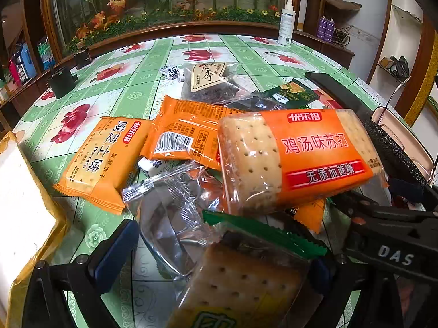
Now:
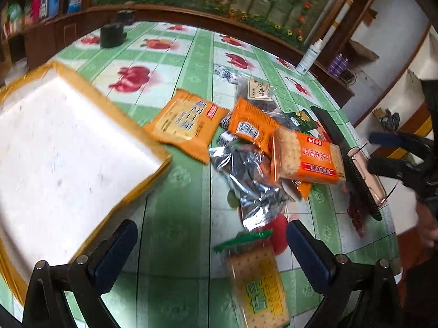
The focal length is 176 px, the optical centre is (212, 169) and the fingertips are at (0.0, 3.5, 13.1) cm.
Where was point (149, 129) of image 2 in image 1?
[63, 183]
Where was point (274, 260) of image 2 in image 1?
out of view
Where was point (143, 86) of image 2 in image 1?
[78, 127]
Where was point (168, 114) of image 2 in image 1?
[79, 158]
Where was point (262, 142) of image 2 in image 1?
[203, 153]
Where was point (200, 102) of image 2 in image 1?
[119, 125]
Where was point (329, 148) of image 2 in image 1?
[337, 119]
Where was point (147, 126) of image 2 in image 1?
[61, 180]
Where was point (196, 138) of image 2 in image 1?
[102, 181]
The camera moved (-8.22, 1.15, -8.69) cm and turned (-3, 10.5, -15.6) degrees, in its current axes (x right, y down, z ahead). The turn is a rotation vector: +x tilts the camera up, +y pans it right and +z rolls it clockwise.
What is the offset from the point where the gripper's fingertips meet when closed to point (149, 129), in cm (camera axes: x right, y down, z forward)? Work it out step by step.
In image 1: (63, 183)
Lens distortion: too large to triangulate
Estimated depth ≈ 17.3 cm
Right of the camera ≈ -6.5 cm
Down from the camera ≈ -4.2 cm
From the fingertips = (right, down, depth) - fingertips = (-6.5, -4.2, 17.3) - (0.0, 3.5, 13.1) = (-6.5, -7.7, 4.2) cm
Would closing now pinch that exact spot? no
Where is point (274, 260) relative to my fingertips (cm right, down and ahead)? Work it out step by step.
In image 1: out of view, so can't triangulate
Estimated depth ≈ 13.6 cm
Right of the camera ≈ 5.6 cm
Down from the camera ≈ 8.1 cm
From the fingertips = (right, down, depth) - fingertips = (5.6, 8.1, 13.6) - (0.0, 3.5, 13.1) = (5.6, 4.6, 0.5) cm
Would closing now pinch that exact spot? no
